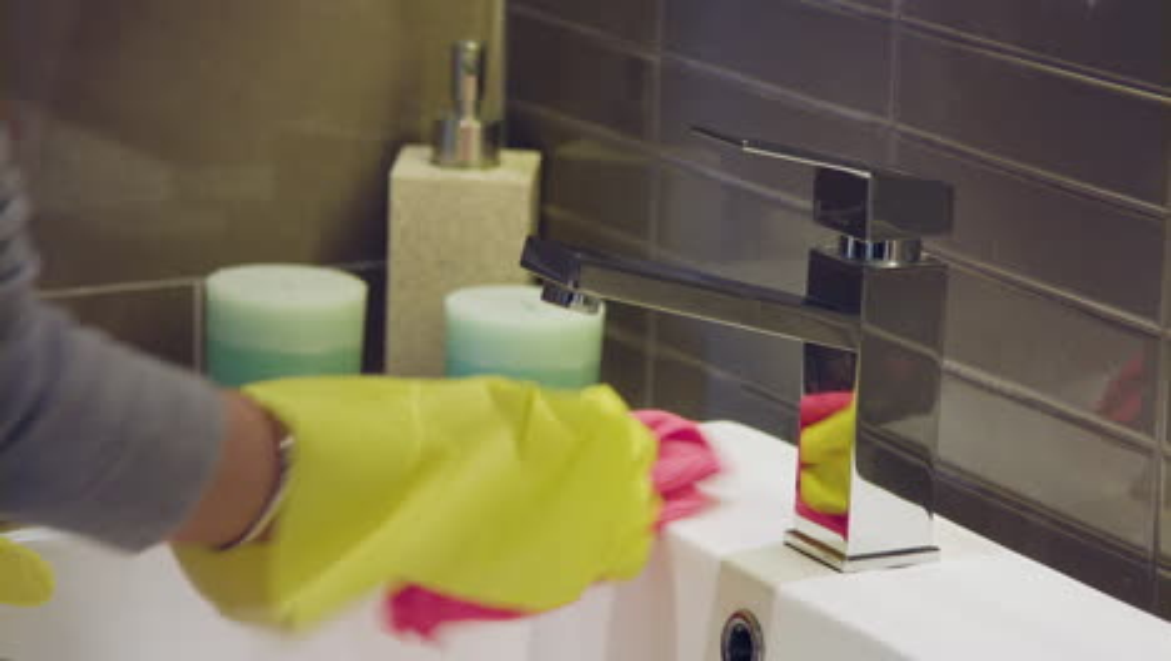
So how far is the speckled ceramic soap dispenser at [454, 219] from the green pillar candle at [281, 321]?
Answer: approx. 0.1 m
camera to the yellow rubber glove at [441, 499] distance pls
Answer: approx. 0.9 m
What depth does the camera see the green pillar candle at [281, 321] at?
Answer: approx. 1.3 m
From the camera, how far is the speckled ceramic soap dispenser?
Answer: approx. 1.4 m
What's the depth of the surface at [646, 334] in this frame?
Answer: approx. 1.4 m
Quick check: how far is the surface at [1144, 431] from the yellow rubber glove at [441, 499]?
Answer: approx. 0.3 m
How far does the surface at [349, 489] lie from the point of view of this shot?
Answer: approx. 0.9 m
